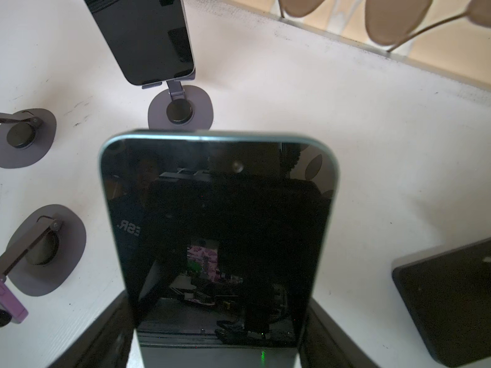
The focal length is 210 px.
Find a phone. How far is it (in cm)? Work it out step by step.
Pixel: (141, 26)
Edges: (107, 43), (186, 29)
Size in the image = sqrt((186 - 107)**2 + (43 - 29)**2) = 80 px
Actual size ~ 7.0 cm
Depth = focal length * actual size / size in the image = 210 * 7.0 / 80 = 18.4 cm
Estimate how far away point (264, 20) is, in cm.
31.2
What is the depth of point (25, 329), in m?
0.20
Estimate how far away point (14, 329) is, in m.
0.20
